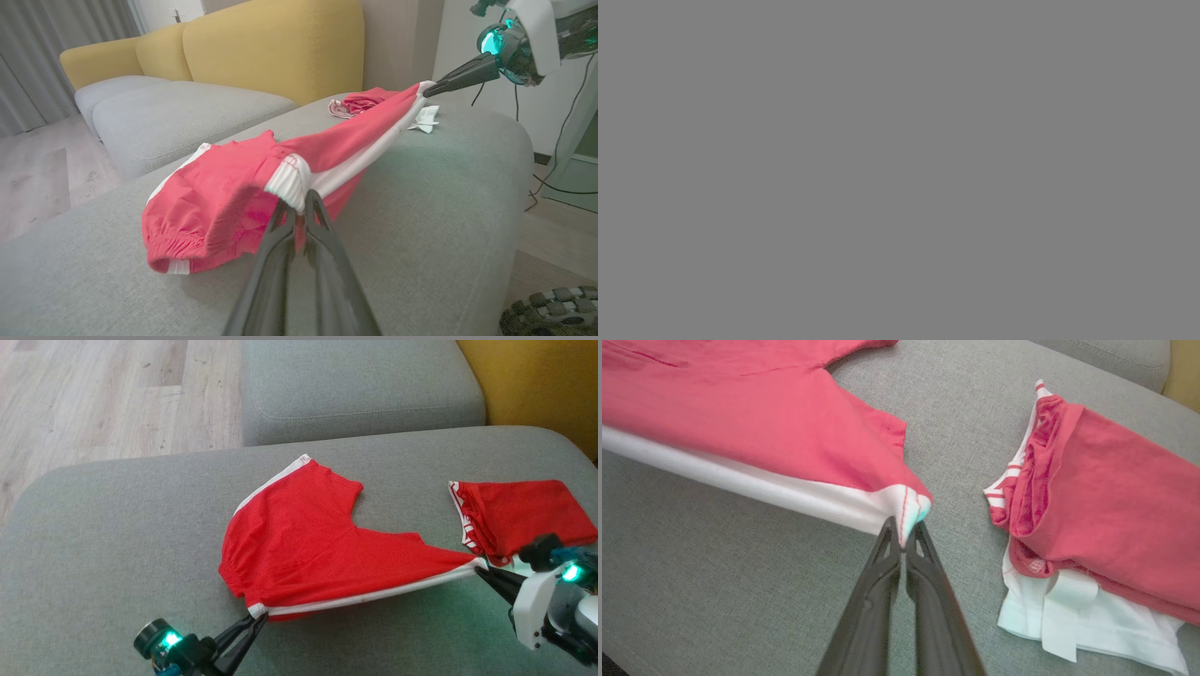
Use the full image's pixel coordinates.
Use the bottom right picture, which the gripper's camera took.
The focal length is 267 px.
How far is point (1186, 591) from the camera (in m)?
0.162
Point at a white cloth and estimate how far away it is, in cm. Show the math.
Pixel: (1073, 615)
Edge pixels: (1008, 590), (1185, 661)
Size in the image = sqrt((1185 - 1008)^2 + (661 - 590)^2) = 191 px
Actual size ≈ 11.9 cm
Depth = focal length * actual size / size in the image = 267 * 11.9 / 191 = 16.6 cm
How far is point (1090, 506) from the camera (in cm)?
18.2
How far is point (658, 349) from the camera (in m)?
0.227
